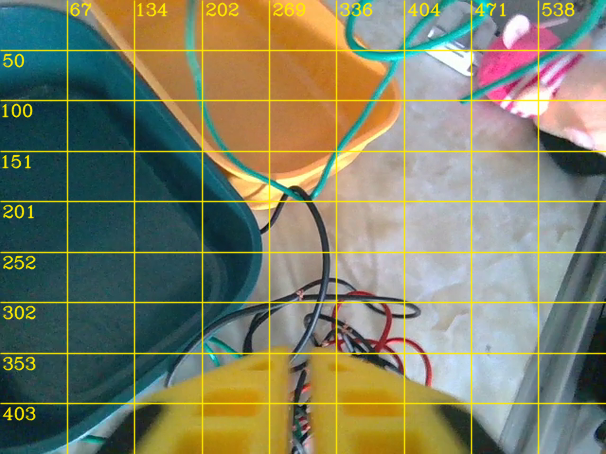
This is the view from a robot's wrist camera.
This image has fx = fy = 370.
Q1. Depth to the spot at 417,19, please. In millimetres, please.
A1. Approximately 433 millimetres.

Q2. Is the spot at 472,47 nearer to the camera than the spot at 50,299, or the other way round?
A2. The spot at 50,299.

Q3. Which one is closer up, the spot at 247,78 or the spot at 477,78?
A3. The spot at 247,78.

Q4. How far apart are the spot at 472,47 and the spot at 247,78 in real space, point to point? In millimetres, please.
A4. Approximately 257 millimetres.

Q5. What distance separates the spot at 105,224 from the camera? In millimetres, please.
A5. Approximately 248 millimetres.

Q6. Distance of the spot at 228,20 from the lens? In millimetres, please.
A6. Approximately 357 millimetres.

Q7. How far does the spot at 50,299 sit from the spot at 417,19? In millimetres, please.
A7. Approximately 462 millimetres.

